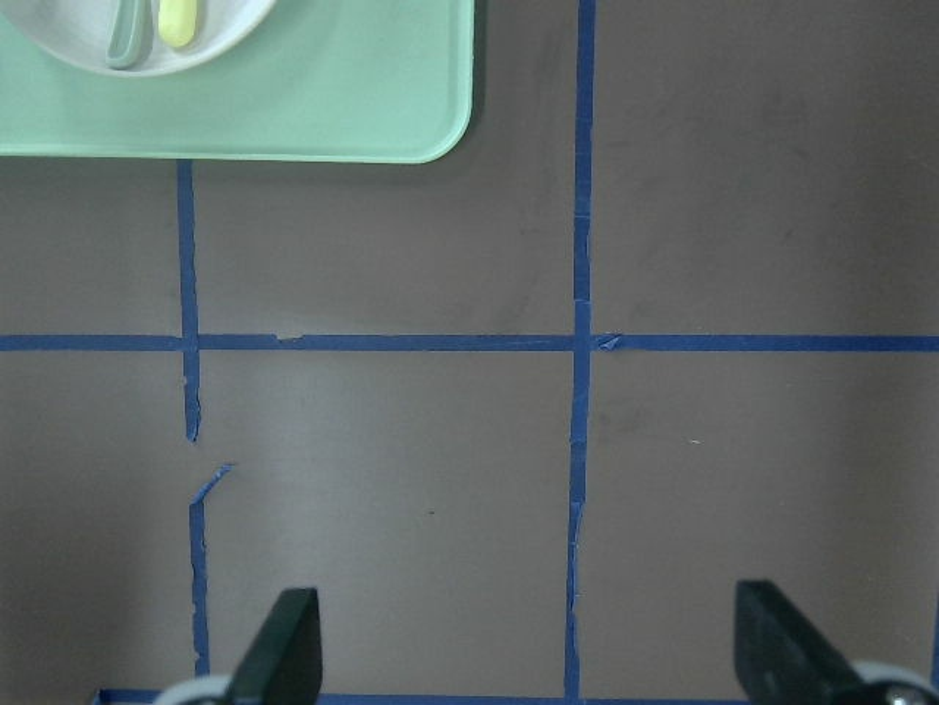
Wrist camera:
Operator: Along the approach vector, what's the offset from the TCP to the plate at pixel column 69, row 28?
Robot: about 26.4 centimeters
Operator: Side offset from my fingertips to the plate at pixel column 69, row 28?
Robot: left by 25.4 centimeters
